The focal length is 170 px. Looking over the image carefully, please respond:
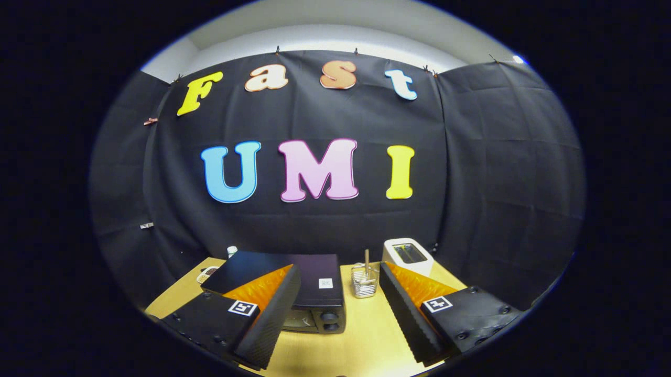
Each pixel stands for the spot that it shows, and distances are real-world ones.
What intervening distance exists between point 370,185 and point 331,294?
0.66 meters

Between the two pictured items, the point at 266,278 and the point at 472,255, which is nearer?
the point at 266,278

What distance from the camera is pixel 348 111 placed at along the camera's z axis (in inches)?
31.35

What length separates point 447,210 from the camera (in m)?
0.96

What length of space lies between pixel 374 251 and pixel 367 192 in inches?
15.07

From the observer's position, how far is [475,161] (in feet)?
2.56

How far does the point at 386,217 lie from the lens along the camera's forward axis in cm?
89.5

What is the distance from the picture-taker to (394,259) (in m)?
0.45

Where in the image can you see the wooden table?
(367, 335)

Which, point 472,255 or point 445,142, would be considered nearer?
point 472,255

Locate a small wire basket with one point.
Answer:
[365, 283]

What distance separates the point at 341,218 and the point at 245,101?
2.913ft

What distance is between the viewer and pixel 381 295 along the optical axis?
1.507 ft

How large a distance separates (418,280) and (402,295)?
0.074 feet

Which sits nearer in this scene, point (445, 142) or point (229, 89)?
point (229, 89)

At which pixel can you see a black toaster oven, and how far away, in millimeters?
[316, 272], 369 millimeters

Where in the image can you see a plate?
[208,273]

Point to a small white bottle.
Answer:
(231,251)

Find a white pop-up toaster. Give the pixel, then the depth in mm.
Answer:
(408, 256), 463 mm

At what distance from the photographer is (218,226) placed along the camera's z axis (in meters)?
0.73

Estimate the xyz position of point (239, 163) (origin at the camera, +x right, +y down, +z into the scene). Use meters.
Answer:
(-0.490, -0.178, 0.725)

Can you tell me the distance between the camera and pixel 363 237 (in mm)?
882

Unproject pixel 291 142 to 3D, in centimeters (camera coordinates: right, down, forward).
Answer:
(-23.1, -28.8, 76.1)
